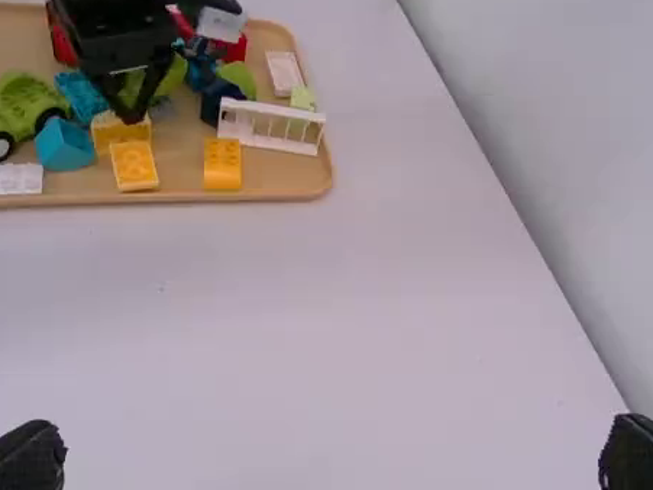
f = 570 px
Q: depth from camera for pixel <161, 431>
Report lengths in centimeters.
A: Looks like 36.6 cm.
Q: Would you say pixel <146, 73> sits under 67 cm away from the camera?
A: yes
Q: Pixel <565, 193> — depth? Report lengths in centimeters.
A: Pixel <565, 193> sits about 54.2 cm away.
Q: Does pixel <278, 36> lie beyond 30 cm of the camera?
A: yes
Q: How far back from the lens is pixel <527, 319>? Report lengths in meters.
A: It's about 0.488 m away.
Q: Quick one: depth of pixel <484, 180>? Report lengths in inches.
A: 23.1 in, roughly.
